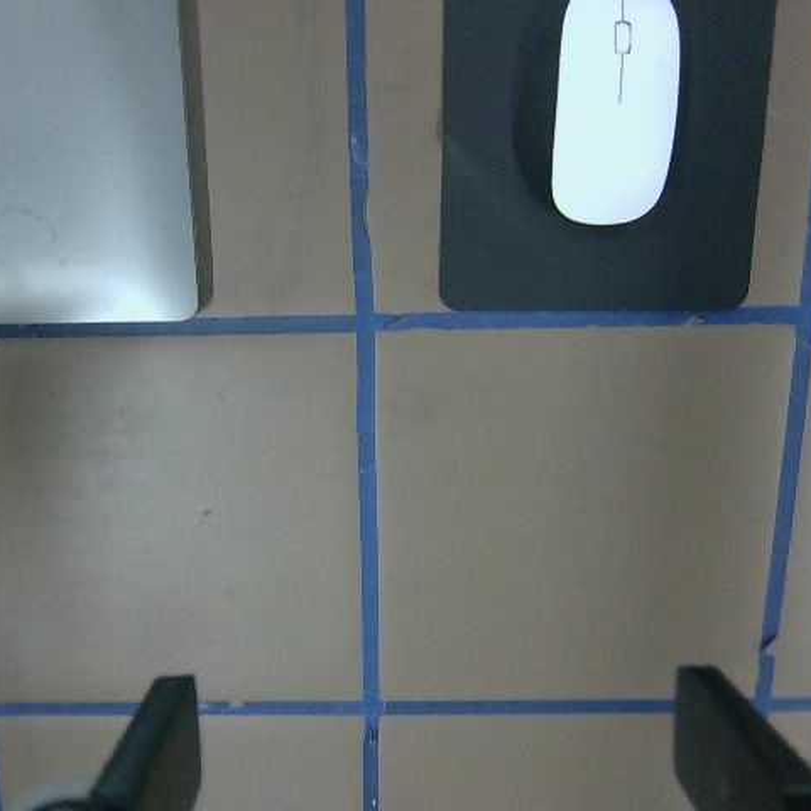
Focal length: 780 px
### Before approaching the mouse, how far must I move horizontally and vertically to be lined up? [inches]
4.1 inches to the right; 7.9 inches up

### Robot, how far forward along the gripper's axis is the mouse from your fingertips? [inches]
9.2 inches

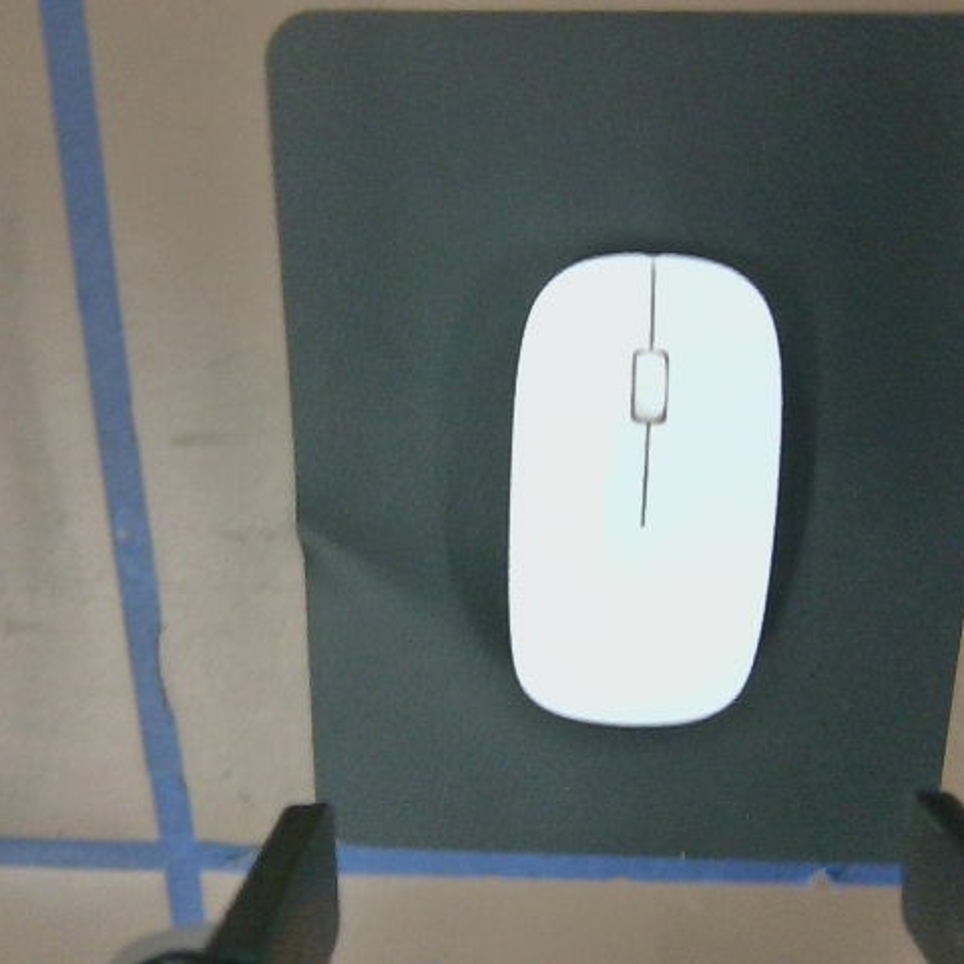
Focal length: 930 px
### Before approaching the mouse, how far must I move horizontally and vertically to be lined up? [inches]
0.4 inches to the right; 2.4 inches up

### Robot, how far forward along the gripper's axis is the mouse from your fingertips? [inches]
1.8 inches

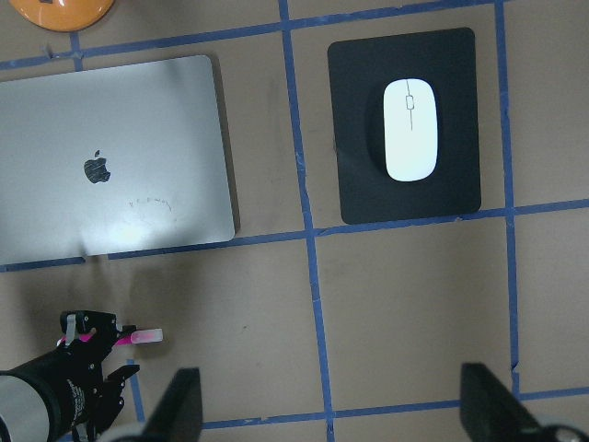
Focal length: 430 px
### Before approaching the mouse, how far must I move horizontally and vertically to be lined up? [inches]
4.4 inches to the right; 5.8 inches up

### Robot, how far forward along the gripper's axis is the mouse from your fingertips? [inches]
12.7 inches

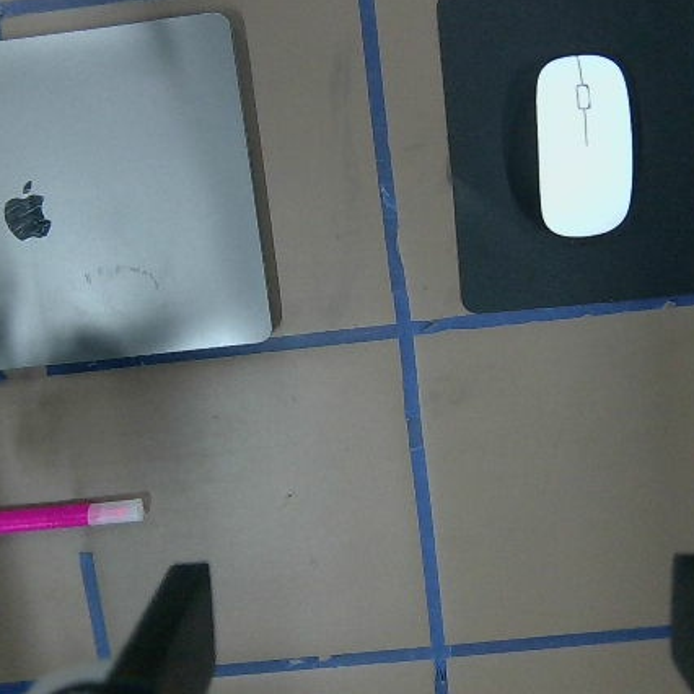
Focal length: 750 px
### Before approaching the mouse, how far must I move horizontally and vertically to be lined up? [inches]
4.5 inches to the right; 4.8 inches up

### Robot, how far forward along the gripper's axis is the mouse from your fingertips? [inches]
12.7 inches

